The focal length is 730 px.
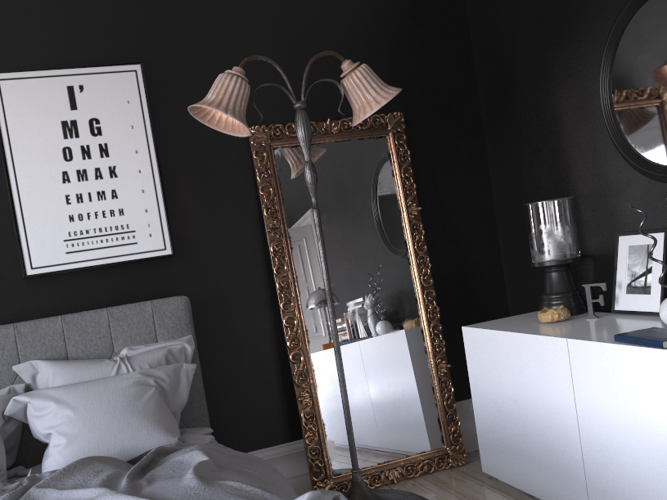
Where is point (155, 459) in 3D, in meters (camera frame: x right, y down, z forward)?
(-0.75, 0.88, 3.01)

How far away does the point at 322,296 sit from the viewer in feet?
13.9

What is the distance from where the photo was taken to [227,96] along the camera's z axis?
344cm

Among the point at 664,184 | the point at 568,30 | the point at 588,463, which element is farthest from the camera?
the point at 568,30

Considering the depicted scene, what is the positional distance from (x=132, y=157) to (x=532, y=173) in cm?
231

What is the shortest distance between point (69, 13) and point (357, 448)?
290cm

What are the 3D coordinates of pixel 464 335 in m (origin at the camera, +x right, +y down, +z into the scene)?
(0.73, 0.48, 4.05)

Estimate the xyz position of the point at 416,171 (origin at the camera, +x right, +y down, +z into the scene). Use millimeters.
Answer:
(525, -492, 4604)

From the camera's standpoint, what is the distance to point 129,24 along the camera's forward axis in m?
4.05

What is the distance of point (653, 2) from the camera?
3310 millimetres

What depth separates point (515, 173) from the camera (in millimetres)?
4520

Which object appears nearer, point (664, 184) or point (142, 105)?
point (664, 184)

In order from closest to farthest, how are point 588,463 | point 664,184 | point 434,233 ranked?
point 588,463, point 664,184, point 434,233

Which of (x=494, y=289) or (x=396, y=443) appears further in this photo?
(x=494, y=289)

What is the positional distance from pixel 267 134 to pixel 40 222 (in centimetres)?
134

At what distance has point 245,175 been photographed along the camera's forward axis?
13.9ft

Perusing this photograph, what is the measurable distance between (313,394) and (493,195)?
5.84ft

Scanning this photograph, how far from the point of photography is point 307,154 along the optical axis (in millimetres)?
3651

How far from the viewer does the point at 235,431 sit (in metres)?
4.15

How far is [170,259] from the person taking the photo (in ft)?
13.4

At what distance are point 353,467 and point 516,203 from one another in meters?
1.95

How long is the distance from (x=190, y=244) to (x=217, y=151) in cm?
55

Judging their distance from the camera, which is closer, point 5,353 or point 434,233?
point 5,353
